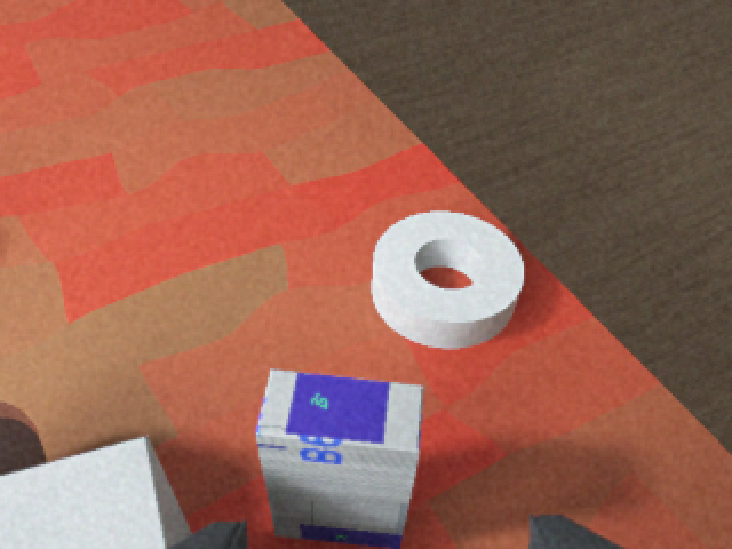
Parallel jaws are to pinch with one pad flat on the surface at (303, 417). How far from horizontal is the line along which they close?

90 deg.

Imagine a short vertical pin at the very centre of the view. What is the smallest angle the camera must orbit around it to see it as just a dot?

43 deg.

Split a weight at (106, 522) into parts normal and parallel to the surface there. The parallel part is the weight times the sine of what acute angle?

0 deg.

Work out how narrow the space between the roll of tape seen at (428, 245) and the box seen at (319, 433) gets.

0.07 m.

